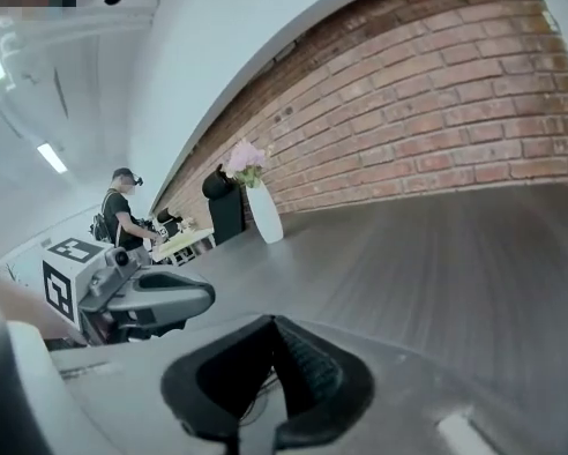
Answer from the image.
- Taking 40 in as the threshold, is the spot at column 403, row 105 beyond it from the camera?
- no
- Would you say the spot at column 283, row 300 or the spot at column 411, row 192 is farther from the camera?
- the spot at column 411, row 192
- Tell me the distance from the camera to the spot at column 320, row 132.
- 25.2 in
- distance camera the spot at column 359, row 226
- 17.4 in
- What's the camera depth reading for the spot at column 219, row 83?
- 26.0 in
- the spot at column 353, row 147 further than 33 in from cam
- no
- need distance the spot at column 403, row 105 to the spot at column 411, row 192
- 11.3 in
